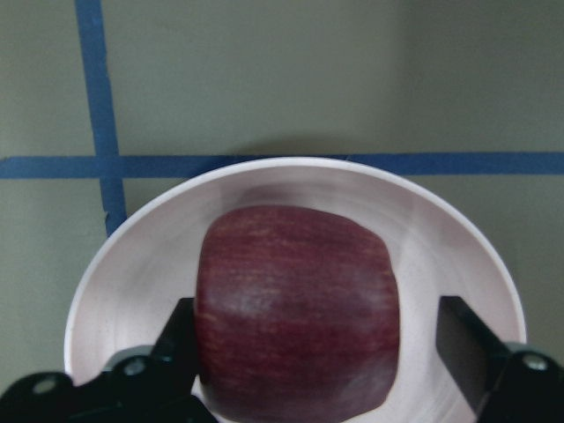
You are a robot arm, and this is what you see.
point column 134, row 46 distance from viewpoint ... 16 centimetres
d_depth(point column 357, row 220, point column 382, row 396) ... 5 centimetres
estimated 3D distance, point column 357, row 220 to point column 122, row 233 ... 9 centimetres
